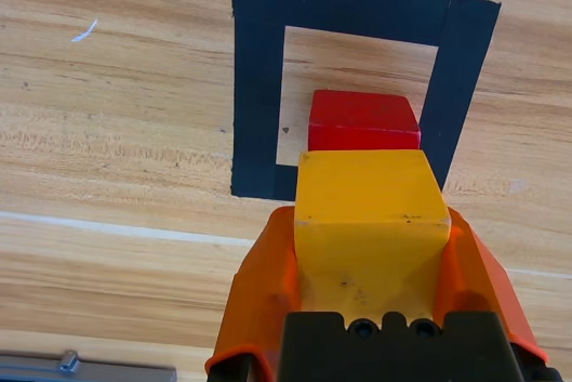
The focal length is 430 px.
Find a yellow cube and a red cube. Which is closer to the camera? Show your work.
Yellow cube: at (371, 212), depth ≈ 11.8 cm
Red cube: at (361, 121), depth ≈ 15.2 cm
Compare the depths: 11.8 < 15.2
Answer: yellow cube
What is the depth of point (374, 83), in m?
0.18
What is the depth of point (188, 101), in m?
0.18
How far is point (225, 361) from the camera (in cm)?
8.7
